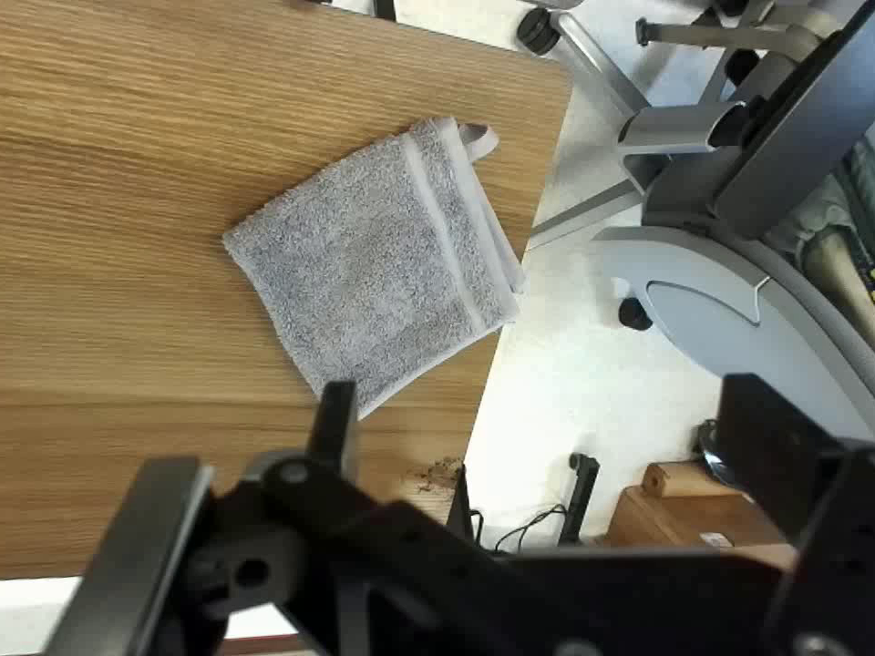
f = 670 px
The real width of the towel at (383, 260) is roughly 17 cm.
The distance from the camera to the towel at (383, 260) is 46 cm.
The estimated depth of the chair at (711, 313) from the camera is 68 cm.
